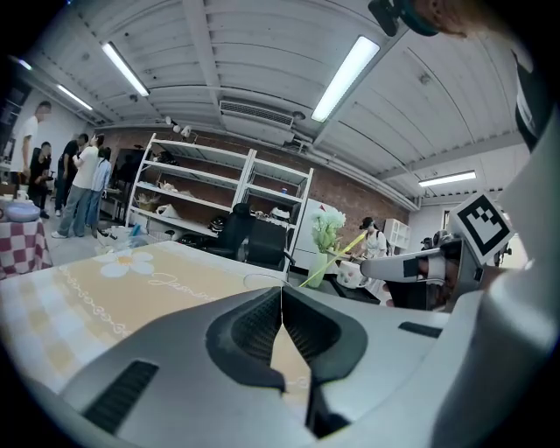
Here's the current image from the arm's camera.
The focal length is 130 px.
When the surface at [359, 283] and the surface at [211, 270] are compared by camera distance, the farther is the surface at [359, 283].
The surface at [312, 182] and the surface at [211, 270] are 2.73 metres apart.
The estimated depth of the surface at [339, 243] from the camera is 2.79 metres.
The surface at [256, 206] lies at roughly 2.46 metres from the camera.
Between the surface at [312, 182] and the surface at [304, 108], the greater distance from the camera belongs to the surface at [312, 182].
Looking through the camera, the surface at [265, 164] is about 1.94 metres away.
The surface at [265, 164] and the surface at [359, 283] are 1.97 metres apart.
